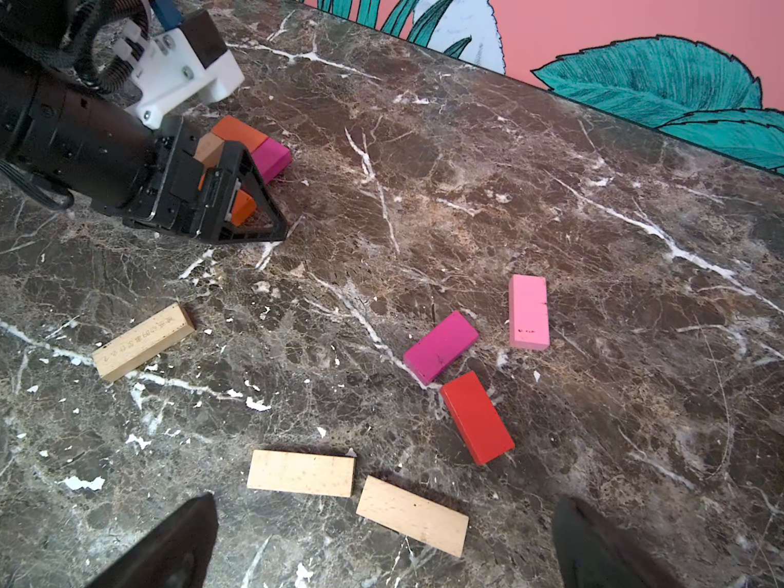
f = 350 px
Find the real distance, not the image one, between the tan block at pixel (302,473) and the pink block at pixel (529,319). I need it in cm. Return JSON. -> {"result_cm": 21.5}
Now determine: the red block at pixel (477,417) or the marble table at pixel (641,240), which is farther from the camera? Return JSON. -> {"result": "marble table"}
Which one is less deep in the scene, the tan block at pixel (302,473) or the pink block at pixel (529,319)? Return JSON. -> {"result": "tan block"}
How broad is the pink block at pixel (529,319), in cm? Return JSON. -> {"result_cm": 3.4}
how wide the loose magenta block at pixel (441,347) is, in cm? Return JSON. -> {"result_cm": 3.0}
Give an estimate of the overall length of the tan block at pixel (302,473). I need it in cm. Return JSON. -> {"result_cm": 7.6}
